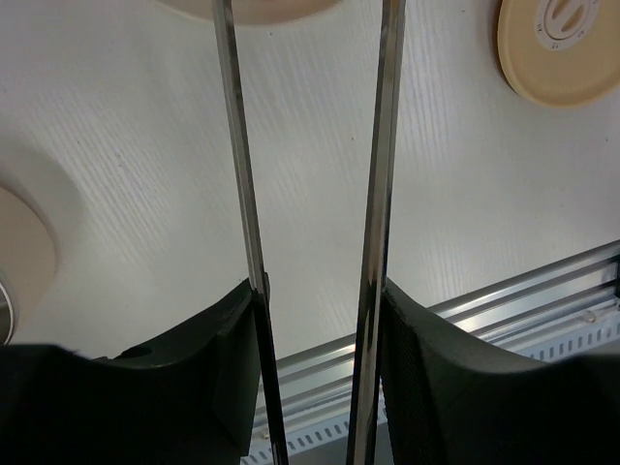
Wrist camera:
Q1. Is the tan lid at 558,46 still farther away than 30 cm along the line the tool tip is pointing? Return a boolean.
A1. False

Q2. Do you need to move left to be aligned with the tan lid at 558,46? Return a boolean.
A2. False

